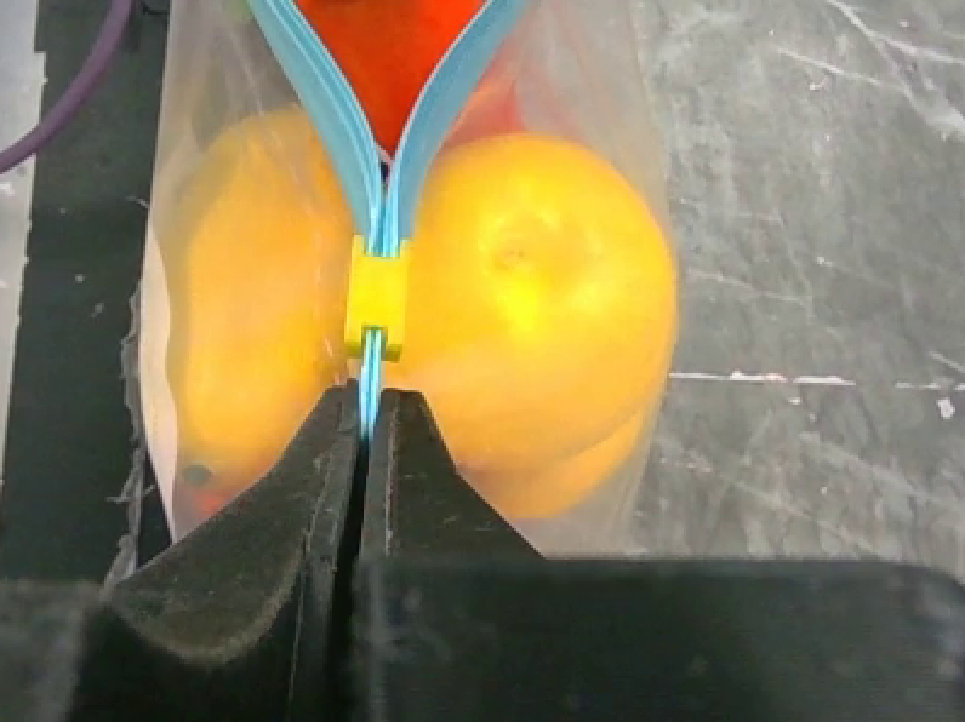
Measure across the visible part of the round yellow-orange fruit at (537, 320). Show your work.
Real size: about 7.3 cm
Opposite edges: (507, 474), (572, 143)
Apparent size = sqrt((572 - 507)^2 + (474 - 143)^2) = 337 px
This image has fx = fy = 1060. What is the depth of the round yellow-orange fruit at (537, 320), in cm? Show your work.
Depth = focal length * real size / apparent size = 1060 * 7.3 / 337 = 23.0 cm
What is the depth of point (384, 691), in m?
0.031
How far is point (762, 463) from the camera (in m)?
0.416
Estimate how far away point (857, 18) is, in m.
0.450
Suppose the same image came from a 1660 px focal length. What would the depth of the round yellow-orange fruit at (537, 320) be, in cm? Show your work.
Depth = focal length * real size / apparent size = 1660 * 7.3 / 337 = 36.0 cm
